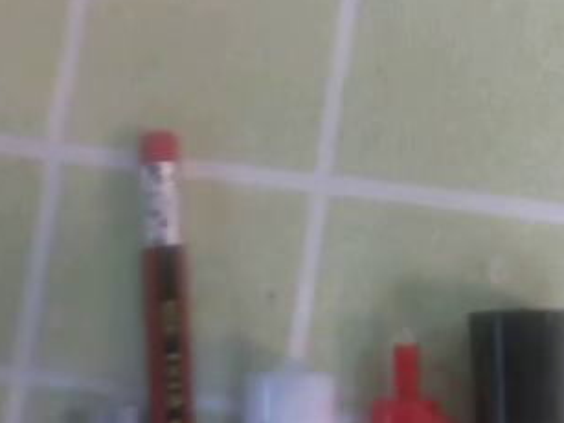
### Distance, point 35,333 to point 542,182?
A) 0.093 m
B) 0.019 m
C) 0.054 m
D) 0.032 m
A)

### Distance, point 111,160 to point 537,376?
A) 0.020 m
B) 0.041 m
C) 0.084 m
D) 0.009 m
C)

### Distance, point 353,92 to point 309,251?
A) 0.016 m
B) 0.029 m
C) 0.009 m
B)

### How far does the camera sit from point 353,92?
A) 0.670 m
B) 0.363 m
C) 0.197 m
C)

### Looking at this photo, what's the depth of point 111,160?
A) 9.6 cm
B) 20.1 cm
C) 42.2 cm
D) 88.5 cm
B)

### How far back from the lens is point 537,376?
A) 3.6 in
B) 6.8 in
B)

